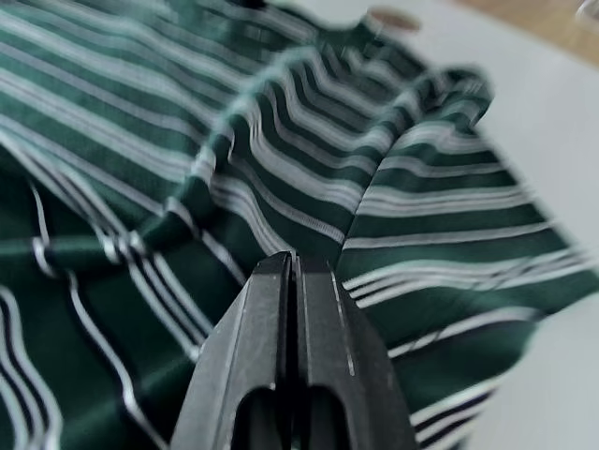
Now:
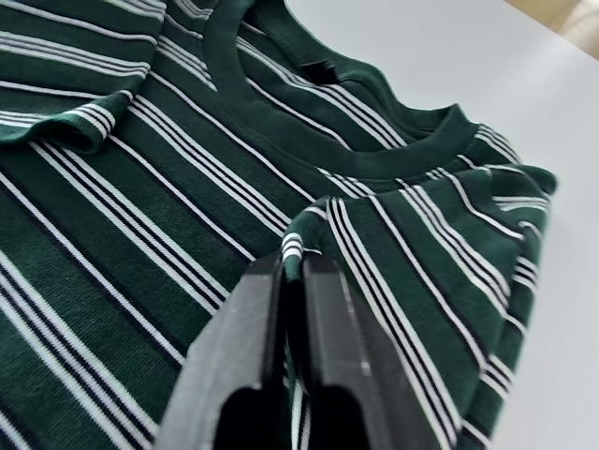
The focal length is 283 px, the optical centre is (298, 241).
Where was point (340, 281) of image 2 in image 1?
on the gripper
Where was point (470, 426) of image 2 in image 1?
out of view
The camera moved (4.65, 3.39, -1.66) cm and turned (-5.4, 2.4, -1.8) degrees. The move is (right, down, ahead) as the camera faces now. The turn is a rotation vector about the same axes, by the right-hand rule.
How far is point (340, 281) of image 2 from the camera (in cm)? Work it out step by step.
Same point in image 1: it moves with the camera, so can't triangulate
Depth ≈ 8.0 cm
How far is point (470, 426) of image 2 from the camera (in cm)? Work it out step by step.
Same point in image 1: out of view, so can't triangulate
Depth ≈ 8.7 cm
